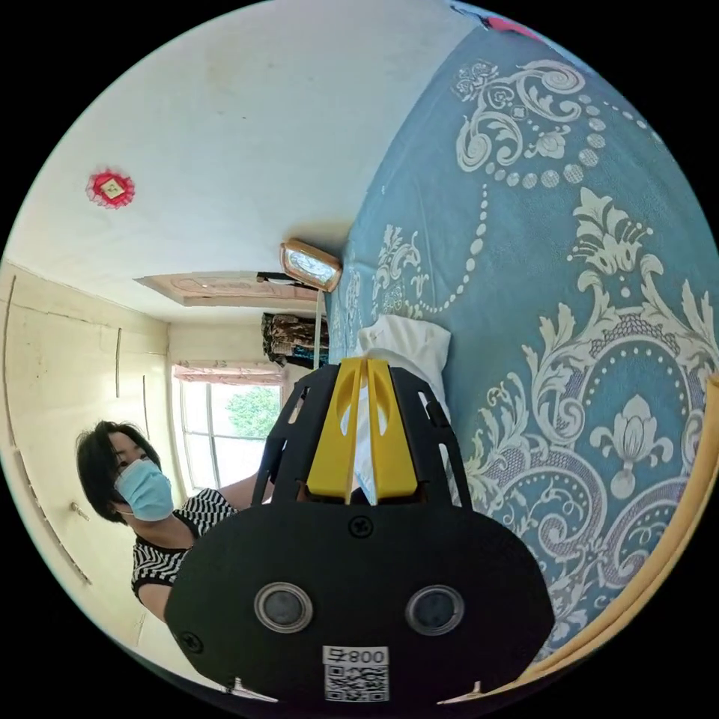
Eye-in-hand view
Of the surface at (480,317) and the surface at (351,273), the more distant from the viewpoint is the surface at (351,273).
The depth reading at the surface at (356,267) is 0.811 m.
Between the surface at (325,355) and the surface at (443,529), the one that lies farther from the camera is the surface at (325,355).
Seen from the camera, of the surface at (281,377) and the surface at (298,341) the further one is the surface at (281,377).
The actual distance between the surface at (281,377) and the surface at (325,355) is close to 1.126 m.
